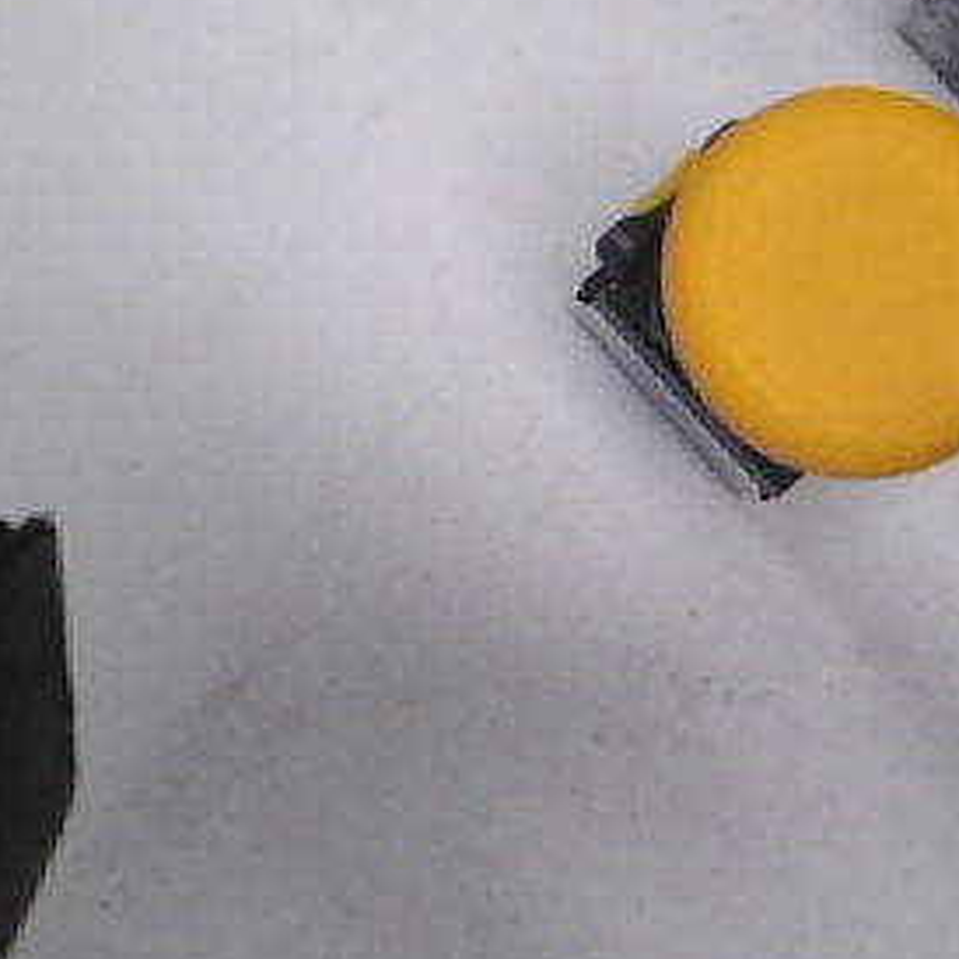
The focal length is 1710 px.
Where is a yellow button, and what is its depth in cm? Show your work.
Location: (852, 246)
Edge pixels: (855, 89), (855, 474)
Apparent size = 474 − 89 = 385 px
Physical size ≈ 3.8 cm
Depth = focal length × physical size / apparent size = 1710 × 3.8 / 385 = 16.9 cm
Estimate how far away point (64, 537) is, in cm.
22.3
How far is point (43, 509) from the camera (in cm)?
22.3
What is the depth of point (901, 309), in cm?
16.4
